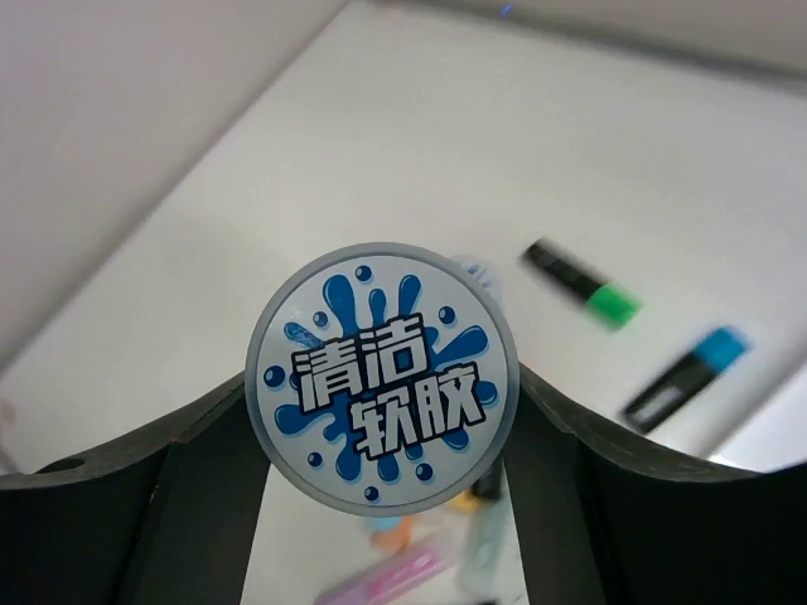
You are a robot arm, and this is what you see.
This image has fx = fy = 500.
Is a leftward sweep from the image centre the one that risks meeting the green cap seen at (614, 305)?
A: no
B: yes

A

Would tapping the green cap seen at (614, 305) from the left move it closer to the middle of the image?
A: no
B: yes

A

